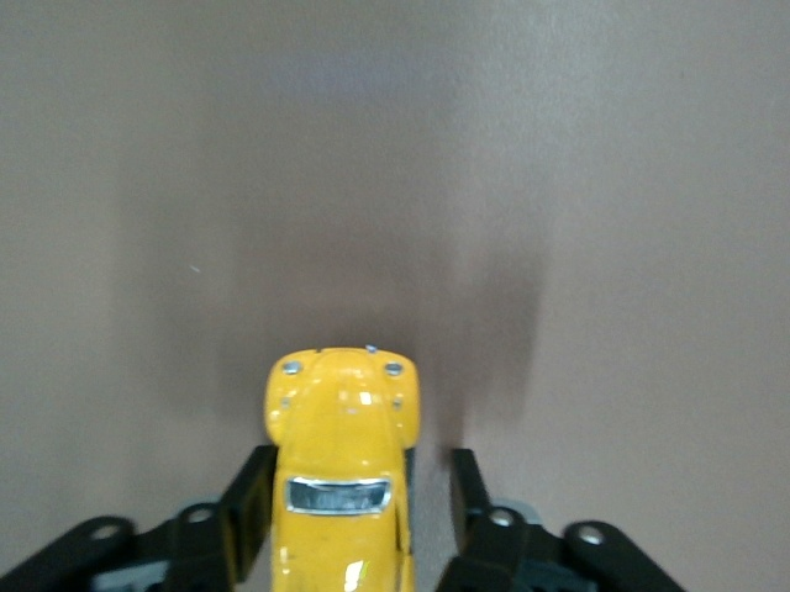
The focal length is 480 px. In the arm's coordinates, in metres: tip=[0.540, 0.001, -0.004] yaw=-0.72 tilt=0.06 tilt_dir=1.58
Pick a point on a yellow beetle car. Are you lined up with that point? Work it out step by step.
Yellow beetle car: pixel (338, 459)
Spot straight below the gripper: (366, 471)
Error right in the image ≈ -0.002 m
Error up in the image ≈ 0.022 m
Image right, in the arm's axes = (cos(yaw), sin(yaw)) = (cos(-0.72), sin(-0.72)) = (0.752, -0.659)
Image up, in the arm's axes = (-sin(yaw), cos(yaw)) = (0.659, 0.752)
Move = error right × image right + error up × image up = -0.002 × (0.752, -0.659) + 0.022 × (0.659, 0.752) = (0.013, 0.018) m
Goal = tip + move = (0.540, 0.001) + (0.013, 0.018) = (0.553, 0.019) m
Distance to move = √(0.013² + 0.018²) = 0.022 m
Lined up (within 0.02 m)? 0.022 ≥ 0.02, so no
